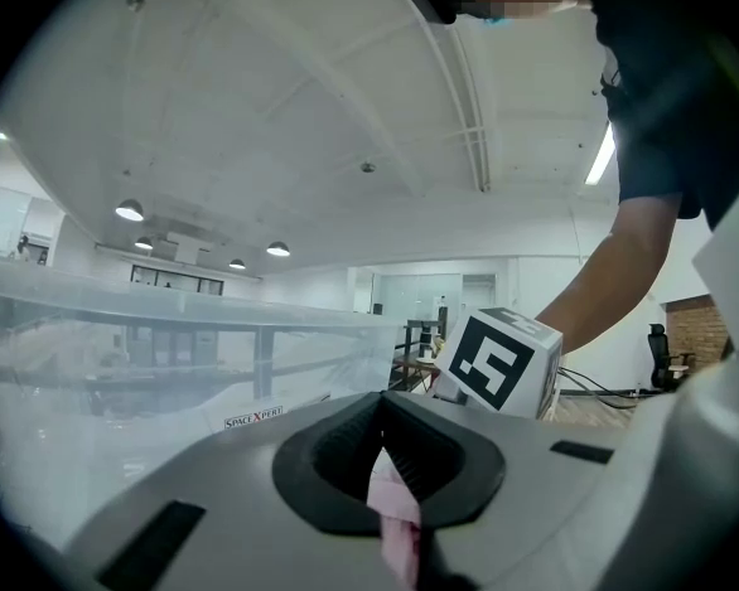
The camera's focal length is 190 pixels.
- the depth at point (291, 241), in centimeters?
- about 562.3 centimeters
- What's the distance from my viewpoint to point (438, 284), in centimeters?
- about 510.0 centimeters
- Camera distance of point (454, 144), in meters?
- about 2.244 meters
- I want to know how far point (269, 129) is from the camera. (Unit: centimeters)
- about 218.5 centimeters
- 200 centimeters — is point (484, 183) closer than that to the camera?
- no
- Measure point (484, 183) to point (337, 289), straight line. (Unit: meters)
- about 4.074 meters
